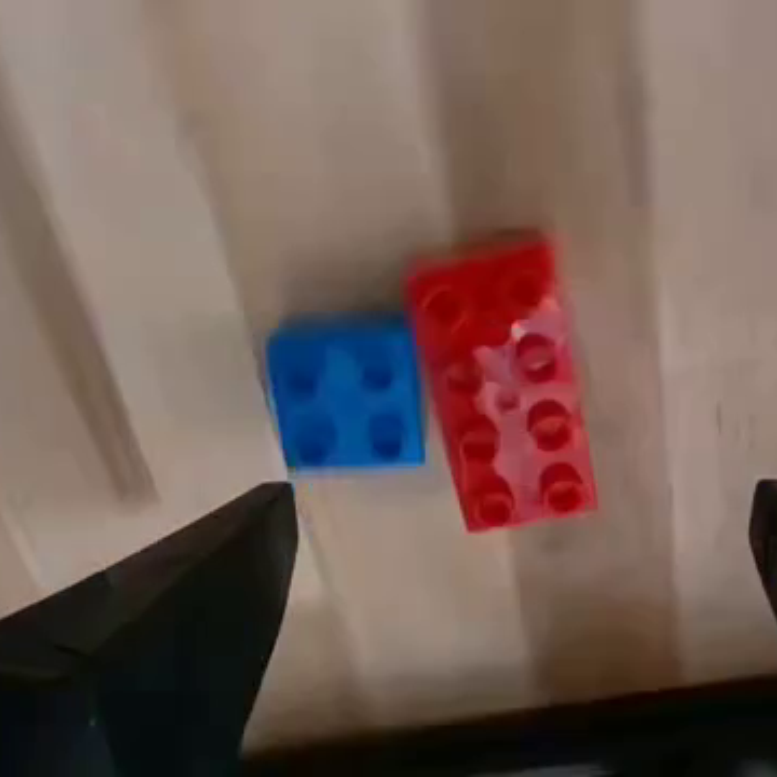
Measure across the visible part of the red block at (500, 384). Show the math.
Physical span ≈ 3.1 cm
Edges: (432, 400), (573, 368)
Span in the image = √((573 − 432)² + (400 − 368)²) = 145 px
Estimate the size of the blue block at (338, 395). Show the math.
Physical span ≈ 3.3 cm
Edges: (272, 400), (420, 389)
Span in the image = √((420 − 272)² + (400 − 389)²) = 148 px
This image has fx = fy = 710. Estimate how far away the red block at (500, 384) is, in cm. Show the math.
Depth = focal length × physical span / span in the image = 710 × 3.1 / 145 = 15.2 cm
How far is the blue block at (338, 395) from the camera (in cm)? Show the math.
Depth = focal length × physical span / span in the image = 710 × 3.3 / 148 = 15.8 cm
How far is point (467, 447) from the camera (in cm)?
15.6
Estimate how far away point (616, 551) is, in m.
0.196
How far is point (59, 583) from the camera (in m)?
0.199
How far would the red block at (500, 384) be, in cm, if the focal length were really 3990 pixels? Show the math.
Depth = focal length × physical span / span in the image = 3990 × 3.1 / 145 = 85.3 cm
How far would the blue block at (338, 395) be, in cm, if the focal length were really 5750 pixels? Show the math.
Depth = focal length × physical span / span in the image = 5750 × 3.3 / 148 = 128.2 cm
